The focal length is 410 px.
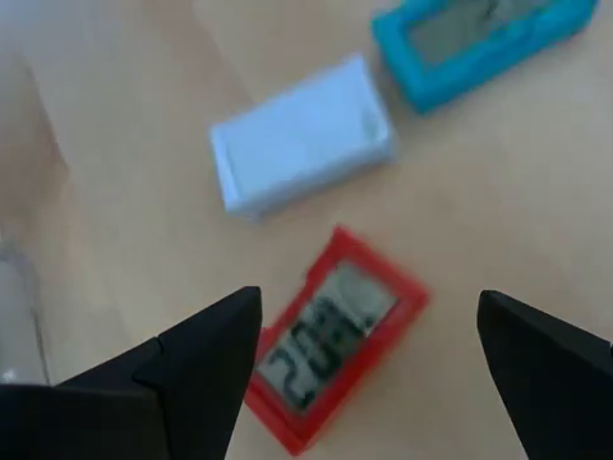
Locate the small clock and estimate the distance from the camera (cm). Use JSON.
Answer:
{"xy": [332, 335], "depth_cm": 12.6}

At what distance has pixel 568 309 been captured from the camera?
11.4 cm

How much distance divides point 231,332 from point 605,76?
13.5cm

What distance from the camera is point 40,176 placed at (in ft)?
0.69

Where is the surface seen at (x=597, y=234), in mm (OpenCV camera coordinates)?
(85, 1, 115)

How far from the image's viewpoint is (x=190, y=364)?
0.07 metres

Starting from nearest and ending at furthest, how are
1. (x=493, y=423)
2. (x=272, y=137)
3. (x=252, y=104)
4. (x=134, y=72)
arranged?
(x=493, y=423) → (x=272, y=137) → (x=252, y=104) → (x=134, y=72)

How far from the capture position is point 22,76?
23.3cm

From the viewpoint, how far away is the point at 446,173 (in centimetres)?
13.6

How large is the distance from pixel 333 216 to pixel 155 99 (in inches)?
4.19

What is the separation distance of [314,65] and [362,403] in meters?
0.13

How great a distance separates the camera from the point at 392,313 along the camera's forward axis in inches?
4.72

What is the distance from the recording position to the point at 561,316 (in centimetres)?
11.4

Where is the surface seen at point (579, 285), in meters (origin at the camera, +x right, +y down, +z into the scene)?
(0.079, 0.016, 0.114)

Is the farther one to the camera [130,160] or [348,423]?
[130,160]

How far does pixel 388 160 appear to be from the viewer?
14.3 centimetres

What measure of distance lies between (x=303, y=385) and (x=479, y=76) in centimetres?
11.4

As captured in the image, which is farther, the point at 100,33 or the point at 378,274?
the point at 100,33

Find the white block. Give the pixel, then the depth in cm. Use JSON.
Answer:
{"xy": [302, 133], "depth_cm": 14.1}
